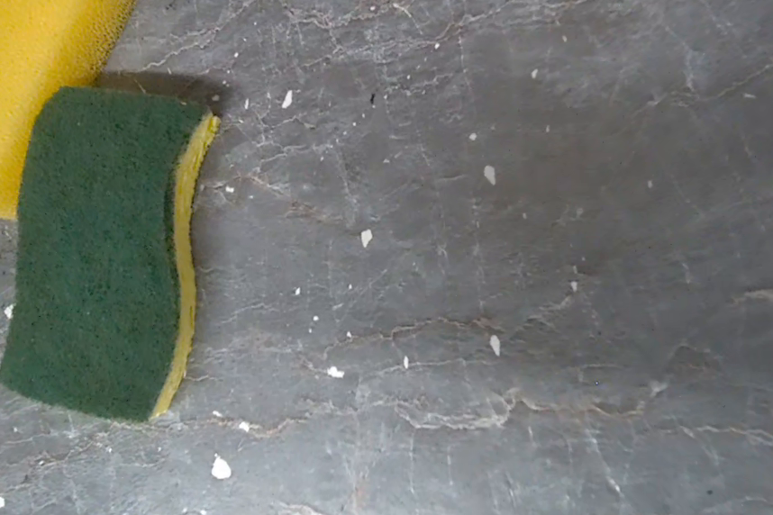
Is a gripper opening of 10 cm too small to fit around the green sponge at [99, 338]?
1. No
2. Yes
1.
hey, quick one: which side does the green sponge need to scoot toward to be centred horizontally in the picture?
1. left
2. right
2.
